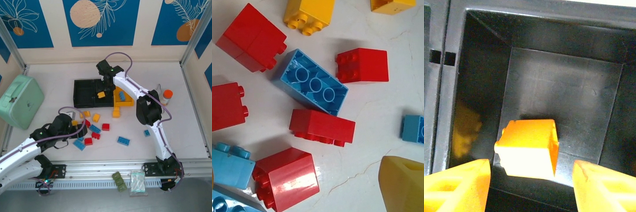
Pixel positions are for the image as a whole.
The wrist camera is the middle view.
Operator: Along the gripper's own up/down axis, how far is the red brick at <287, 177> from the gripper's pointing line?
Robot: 0.064 metres down.
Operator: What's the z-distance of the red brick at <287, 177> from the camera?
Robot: 0.169 metres.
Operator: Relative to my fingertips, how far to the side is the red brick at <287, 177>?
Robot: 0.005 metres to the left.
